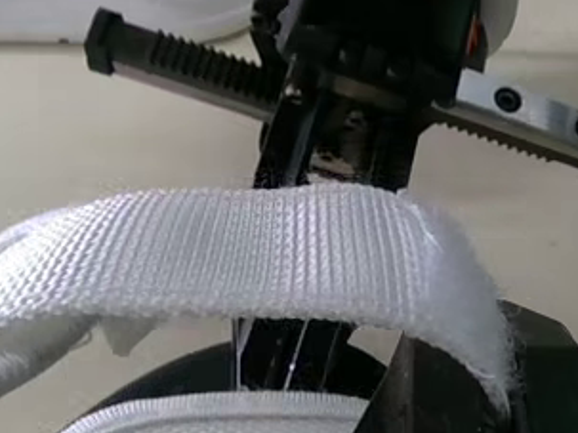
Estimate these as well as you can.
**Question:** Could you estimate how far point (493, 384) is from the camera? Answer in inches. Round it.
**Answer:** Around 3in.

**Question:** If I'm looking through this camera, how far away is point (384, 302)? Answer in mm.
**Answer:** Around 69mm.

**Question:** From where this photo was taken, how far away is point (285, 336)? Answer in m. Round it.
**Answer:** Around 0.13m.

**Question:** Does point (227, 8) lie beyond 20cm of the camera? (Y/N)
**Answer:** Y.

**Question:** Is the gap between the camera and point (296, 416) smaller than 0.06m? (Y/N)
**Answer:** N.

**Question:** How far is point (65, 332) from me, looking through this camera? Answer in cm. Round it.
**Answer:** Around 8cm.

